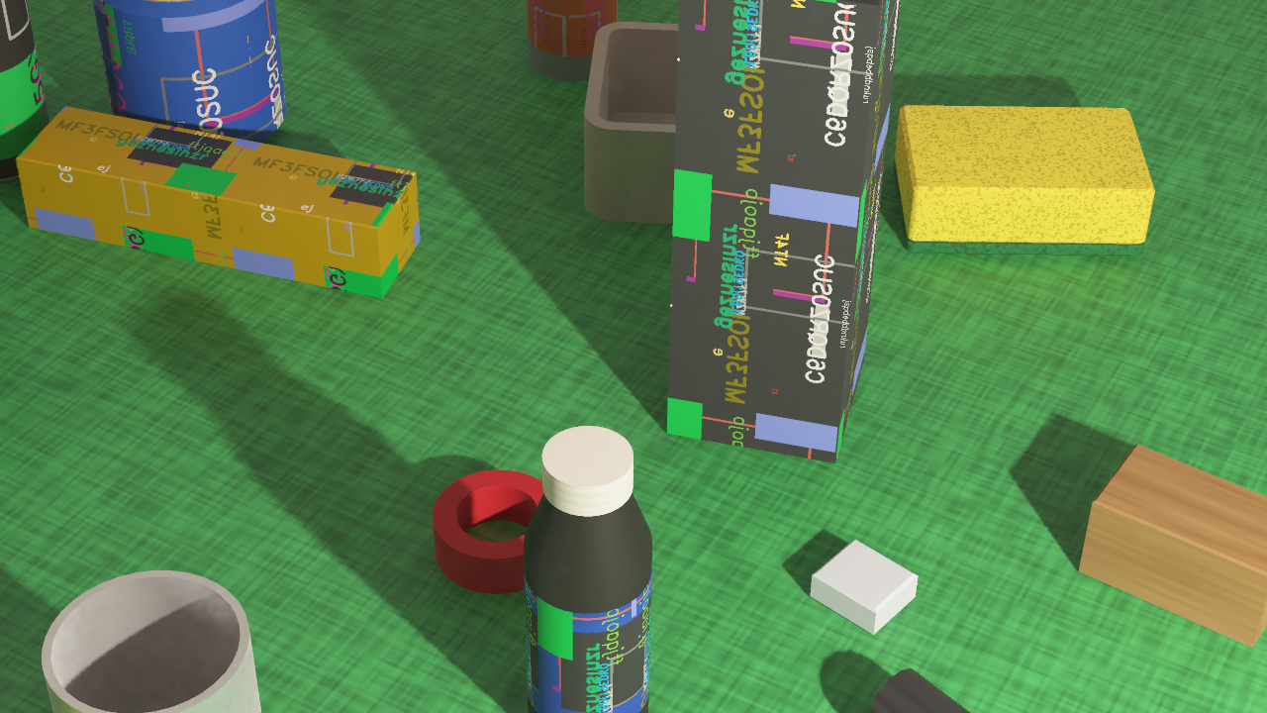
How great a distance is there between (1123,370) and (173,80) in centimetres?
45.9

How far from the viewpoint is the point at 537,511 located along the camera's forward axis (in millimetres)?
723

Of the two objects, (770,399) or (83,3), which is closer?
(770,399)

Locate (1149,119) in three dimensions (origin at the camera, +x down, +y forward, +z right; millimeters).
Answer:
(-121, 1101, 263)

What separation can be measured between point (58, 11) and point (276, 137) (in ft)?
0.588

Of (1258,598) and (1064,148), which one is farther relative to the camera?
(1064,148)

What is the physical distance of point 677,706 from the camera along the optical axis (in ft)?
2.598

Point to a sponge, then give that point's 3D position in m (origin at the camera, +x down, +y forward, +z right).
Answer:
(1022, 180), at (-0.081, 0.991, 0.178)

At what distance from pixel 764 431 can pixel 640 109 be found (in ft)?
0.847

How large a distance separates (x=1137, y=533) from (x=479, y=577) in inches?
9.88

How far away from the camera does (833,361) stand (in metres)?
0.862

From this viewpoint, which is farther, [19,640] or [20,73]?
[20,73]

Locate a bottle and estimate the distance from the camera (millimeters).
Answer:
[588,579], 715 millimeters

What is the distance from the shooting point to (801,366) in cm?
86.7

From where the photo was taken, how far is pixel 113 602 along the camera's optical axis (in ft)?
2.365

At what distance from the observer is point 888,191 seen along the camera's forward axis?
3.439ft

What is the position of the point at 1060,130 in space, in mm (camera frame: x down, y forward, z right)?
(-107, 1024, 202)

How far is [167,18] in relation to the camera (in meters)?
1.001

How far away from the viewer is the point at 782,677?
31.63 inches
